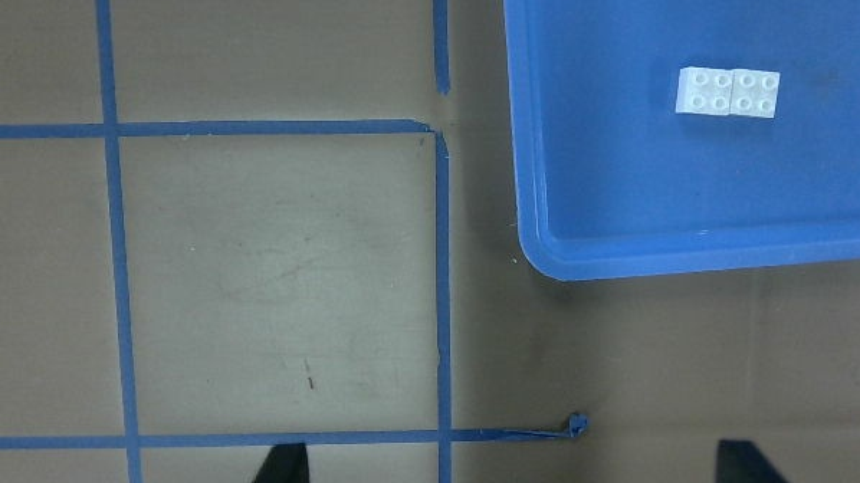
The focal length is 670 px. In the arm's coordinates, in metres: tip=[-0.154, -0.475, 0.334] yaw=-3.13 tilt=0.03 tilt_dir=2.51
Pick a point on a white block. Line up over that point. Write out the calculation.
White block: pixel (705, 88)
Spot straight below the gripper: (470, 230)
Offset right in the image ≈ 0.166 m
Offset up in the image ≈ 0.102 m
Image right, in the arm's axes = (cos(yaw), sin(yaw)) = (cos(-3.13), sin(-3.13)) = (-1.000, -0.012)
Image up, in the arm's axes = (-sin(yaw), cos(yaw)) = (0.012, -1.000)
Move = offset right * image right + offset up * image up = 0.166 * (-1.000, -0.012) + 0.102 * (0.012, -1.000) = (-0.165, -0.104) m
Goal = tip + move = (-0.154, -0.475) + (-0.165, -0.104) = (-0.319, -0.579) m
Distance to move = sqrt((-0.165)^2 + (-0.104)^2) = 0.195 m
Lined up already (within 0.02 m)? 0.195 >= 0.02, so no
